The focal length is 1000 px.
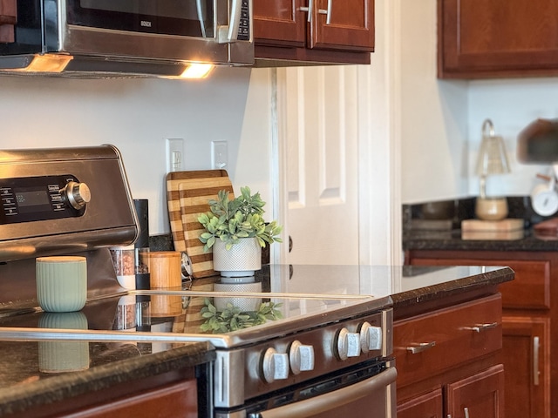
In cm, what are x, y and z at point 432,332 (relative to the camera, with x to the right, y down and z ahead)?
(36, 29, 237)

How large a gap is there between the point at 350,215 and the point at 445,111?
2.77 ft

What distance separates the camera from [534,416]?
11.6ft

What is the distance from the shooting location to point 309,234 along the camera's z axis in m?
3.27

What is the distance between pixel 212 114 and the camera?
2725 mm

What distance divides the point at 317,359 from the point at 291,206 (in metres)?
1.33

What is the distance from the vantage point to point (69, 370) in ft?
4.63

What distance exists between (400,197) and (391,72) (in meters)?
0.46

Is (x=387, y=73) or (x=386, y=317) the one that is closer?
(x=386, y=317)

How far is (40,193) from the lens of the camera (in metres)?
2.05

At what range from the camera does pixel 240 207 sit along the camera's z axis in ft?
8.40

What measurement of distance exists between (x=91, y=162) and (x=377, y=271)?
0.82m

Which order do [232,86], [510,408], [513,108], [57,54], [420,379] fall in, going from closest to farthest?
1. [57,54]
2. [420,379]
3. [232,86]
4. [510,408]
5. [513,108]

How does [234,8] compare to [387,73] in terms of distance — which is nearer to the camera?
[234,8]

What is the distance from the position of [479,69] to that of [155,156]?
1830mm

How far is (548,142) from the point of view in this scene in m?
4.11

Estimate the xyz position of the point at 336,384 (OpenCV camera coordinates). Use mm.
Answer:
(110, 339, 1937)

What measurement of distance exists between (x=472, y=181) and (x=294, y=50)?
2.03m

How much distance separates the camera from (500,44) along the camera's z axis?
152 inches

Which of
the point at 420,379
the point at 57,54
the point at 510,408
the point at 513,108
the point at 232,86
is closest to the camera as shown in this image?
the point at 57,54

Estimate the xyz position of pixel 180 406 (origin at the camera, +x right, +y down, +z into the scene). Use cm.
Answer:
(-16, 32, 161)

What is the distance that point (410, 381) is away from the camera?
7.54 ft

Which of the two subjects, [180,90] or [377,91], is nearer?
[180,90]
